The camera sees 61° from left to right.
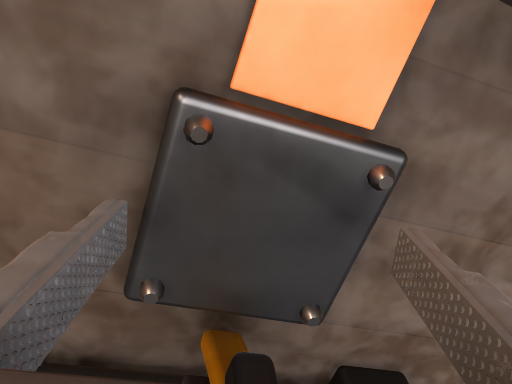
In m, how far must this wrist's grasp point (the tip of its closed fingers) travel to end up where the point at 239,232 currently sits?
0.03

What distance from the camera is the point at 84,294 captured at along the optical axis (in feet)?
0.51

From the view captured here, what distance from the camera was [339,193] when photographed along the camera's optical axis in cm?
23.4

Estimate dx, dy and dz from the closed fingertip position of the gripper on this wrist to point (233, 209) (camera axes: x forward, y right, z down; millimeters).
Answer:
(22, -15, -12)

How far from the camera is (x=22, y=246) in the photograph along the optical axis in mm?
237

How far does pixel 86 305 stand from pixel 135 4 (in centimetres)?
17.6

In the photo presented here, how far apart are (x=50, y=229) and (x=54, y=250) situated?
0.340 ft

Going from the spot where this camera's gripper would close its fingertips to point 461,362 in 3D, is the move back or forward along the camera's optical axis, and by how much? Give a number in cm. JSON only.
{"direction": "back", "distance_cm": 6.7}

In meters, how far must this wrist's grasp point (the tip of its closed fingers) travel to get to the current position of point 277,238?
0.04

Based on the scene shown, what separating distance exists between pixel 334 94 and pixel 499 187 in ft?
0.43

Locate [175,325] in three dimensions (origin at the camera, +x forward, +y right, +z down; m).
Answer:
(0.282, -0.052, 0.087)

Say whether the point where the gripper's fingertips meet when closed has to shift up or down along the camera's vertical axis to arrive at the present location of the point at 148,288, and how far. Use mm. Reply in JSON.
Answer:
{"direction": "down", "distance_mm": 31}

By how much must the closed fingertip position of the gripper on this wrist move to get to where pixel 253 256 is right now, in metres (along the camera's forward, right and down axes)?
(0.039, -0.004, 0.015)

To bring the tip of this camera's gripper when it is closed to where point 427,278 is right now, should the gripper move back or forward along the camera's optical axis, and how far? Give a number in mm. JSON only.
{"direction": "back", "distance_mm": 36}

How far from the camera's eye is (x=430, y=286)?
0.548 feet

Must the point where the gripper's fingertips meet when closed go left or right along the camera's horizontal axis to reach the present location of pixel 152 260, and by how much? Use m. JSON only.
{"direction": "left", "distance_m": 0.060}

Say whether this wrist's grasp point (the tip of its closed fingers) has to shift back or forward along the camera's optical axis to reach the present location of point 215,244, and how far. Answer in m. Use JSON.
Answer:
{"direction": "forward", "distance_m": 0.031}

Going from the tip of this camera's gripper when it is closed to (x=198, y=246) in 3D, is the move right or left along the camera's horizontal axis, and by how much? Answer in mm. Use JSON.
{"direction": "left", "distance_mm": 35}

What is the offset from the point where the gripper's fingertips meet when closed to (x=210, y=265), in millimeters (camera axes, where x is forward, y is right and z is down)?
(38, -29, 20)

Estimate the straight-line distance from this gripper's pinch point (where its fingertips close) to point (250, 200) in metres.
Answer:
0.03
